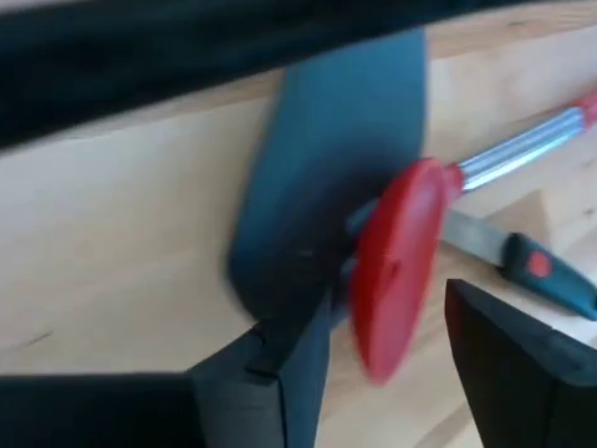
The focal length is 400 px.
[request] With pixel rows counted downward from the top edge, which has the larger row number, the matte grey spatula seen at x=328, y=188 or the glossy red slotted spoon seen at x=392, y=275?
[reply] the glossy red slotted spoon
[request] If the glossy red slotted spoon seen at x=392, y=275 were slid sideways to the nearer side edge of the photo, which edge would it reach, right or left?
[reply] right
